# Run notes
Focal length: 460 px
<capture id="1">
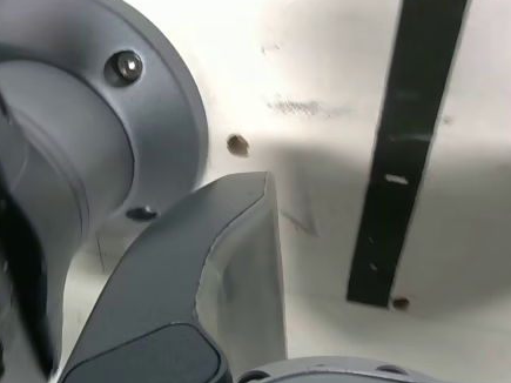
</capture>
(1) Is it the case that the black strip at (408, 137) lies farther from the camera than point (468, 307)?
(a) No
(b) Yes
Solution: a
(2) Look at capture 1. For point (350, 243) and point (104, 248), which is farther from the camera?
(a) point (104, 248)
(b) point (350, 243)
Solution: a
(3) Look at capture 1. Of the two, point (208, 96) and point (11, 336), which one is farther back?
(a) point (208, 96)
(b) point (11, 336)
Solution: a
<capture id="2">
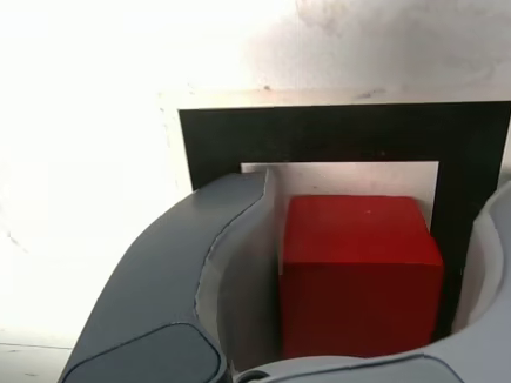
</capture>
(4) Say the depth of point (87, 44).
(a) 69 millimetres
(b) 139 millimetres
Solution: b
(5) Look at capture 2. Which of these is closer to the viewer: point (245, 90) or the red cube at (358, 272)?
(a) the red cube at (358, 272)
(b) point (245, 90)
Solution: a
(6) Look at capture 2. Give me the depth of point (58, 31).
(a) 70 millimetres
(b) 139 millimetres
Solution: b
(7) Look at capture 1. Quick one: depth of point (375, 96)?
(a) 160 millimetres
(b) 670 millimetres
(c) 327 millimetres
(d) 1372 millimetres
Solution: a
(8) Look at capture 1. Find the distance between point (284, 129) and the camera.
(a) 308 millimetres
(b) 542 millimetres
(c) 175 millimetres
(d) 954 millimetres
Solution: c
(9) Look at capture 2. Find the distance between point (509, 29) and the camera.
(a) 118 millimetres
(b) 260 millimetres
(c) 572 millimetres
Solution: a
